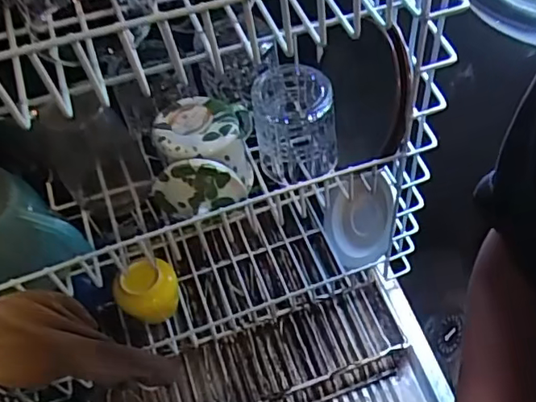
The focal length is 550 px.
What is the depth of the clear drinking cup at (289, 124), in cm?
54.2
